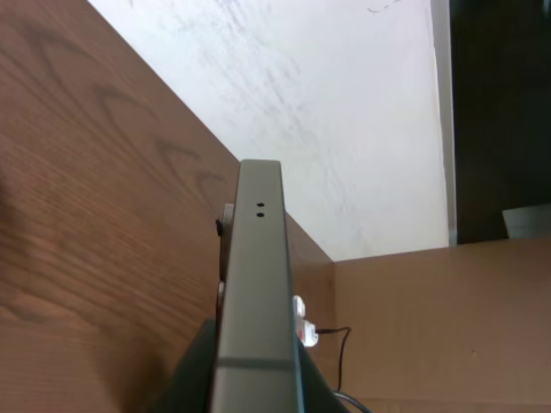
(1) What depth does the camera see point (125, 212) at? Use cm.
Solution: 41.4 cm
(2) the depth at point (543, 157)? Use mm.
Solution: 930 mm
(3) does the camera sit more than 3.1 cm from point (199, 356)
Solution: yes
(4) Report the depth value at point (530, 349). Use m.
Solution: 0.961 m
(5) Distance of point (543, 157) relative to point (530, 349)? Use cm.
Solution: 47.1 cm
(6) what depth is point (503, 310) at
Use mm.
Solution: 1020 mm
